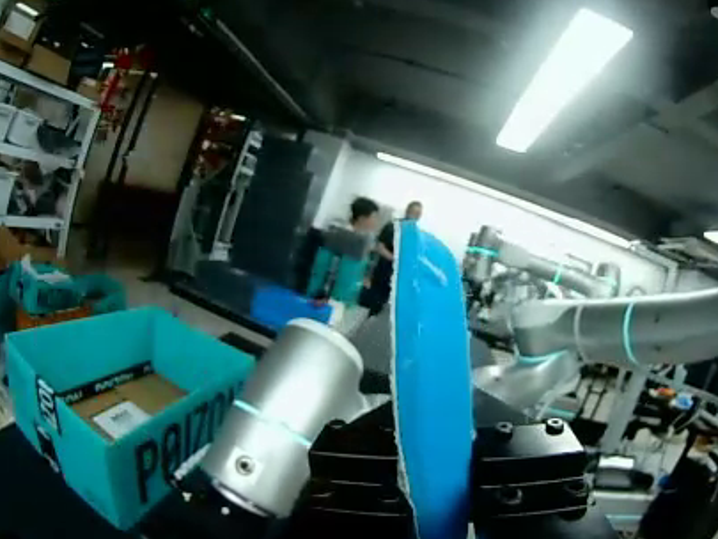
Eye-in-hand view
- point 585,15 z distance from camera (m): 1.13
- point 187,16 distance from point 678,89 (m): 3.96
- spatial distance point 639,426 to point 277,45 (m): 4.08
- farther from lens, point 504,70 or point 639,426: point 504,70
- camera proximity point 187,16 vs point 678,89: point 678,89
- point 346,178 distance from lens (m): 4.39
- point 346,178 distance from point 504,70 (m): 2.37
